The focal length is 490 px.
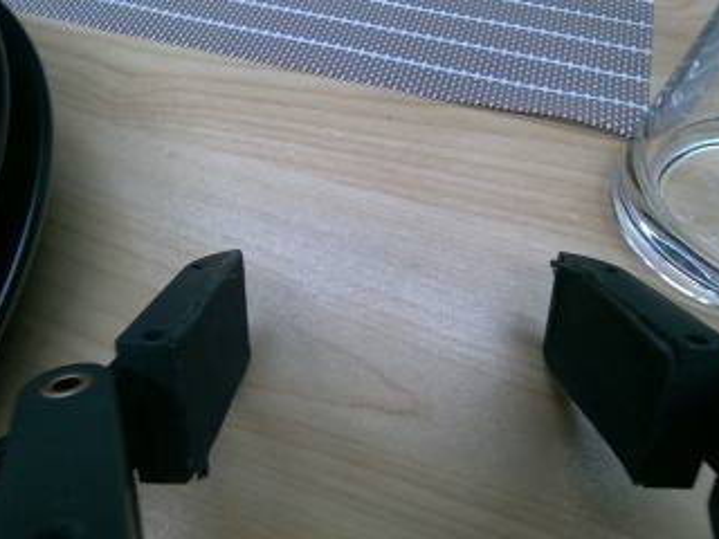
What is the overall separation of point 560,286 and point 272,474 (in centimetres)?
6.6

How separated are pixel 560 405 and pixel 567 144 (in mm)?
72

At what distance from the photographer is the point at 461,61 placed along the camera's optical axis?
0.486 feet

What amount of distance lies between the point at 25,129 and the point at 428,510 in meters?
0.114

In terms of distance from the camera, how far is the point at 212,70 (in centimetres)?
14.7

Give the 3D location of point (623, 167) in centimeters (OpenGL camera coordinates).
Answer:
(6.6, 2.6, -12.2)

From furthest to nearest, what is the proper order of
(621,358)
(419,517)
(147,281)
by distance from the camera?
(147,281) → (419,517) → (621,358)

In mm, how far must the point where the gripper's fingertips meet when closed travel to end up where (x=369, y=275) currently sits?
10

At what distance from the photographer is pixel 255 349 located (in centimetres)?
10.8

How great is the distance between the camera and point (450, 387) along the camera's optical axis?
104 millimetres

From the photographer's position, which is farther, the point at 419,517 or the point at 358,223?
the point at 358,223

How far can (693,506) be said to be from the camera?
8.6 centimetres

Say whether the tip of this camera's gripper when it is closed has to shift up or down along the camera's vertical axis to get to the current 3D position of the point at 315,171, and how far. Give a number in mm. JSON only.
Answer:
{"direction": "up", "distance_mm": 35}

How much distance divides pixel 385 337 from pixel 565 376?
37 millimetres

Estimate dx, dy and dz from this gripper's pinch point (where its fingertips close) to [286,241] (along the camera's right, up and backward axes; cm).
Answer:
(-2.6, 1.6, -0.8)

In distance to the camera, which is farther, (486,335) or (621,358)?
(486,335)

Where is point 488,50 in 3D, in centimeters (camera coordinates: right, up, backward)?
(4.0, 6.8, -15.1)

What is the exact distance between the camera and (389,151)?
133 mm

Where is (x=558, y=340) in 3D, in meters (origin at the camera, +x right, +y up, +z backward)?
(0.037, -0.013, -0.091)

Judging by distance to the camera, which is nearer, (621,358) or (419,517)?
(621,358)

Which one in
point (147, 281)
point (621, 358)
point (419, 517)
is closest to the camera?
point (621, 358)

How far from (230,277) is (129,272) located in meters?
0.046

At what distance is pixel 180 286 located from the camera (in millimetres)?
79

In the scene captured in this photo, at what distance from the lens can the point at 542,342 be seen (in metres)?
0.108

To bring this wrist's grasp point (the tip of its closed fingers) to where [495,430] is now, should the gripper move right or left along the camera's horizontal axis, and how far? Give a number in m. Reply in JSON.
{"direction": "right", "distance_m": 0.020}

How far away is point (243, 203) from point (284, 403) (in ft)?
0.172

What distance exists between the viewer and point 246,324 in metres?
0.101
